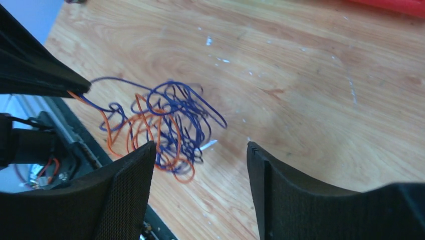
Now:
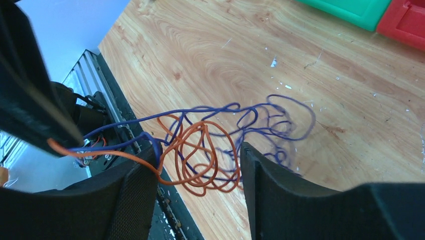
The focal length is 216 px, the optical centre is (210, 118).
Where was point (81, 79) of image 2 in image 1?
[23, 103]
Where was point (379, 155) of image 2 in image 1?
[317, 106]
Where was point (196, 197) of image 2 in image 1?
[160, 195]
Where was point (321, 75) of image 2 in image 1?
[254, 42]
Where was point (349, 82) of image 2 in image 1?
[279, 43]
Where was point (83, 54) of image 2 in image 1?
hidden
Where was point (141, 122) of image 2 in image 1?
[92, 132]
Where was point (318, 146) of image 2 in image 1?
[263, 111]
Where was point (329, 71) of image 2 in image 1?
[260, 37]
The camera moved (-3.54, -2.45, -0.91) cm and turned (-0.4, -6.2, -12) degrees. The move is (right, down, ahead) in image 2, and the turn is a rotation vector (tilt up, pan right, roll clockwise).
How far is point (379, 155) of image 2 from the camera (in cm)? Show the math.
In image 1: (317, 106)
Lens distortion: small
With the camera's turn undone = (317, 106) rotated by (0.4, 6.2, 12) degrees = (348, 130)
Shift in x = 348 - 379 = -31 px
Pixels from centre = 348 - 210 = 138 px
Depth = (focal length × move right - pixels from centre × move ahead) / shift = (216 × (-3.54) - 138 × (-0.91)) / (-31) = (-764.64 - (-125.58)) / (-31) = -639.06 / (-31) = 20.6 cm
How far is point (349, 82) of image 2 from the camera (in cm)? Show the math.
In image 1: (279, 43)
Lens distortion: small
With the camera's turn undone = (279, 43) rotated by (0.4, 6.2, 12) degrees = (321, 57)
Shift in x = 321 - 349 = -28 px
Pixels from centre = 321 - 210 = 111 px
Depth = (focal length × move right - pixels from centre × move ahead) / shift = (216 × (-3.54) - 111 × (-0.91)) / (-28) = (-764.64 - (-101.01)) / (-28) = -663.63 / (-28) = 23.7 cm
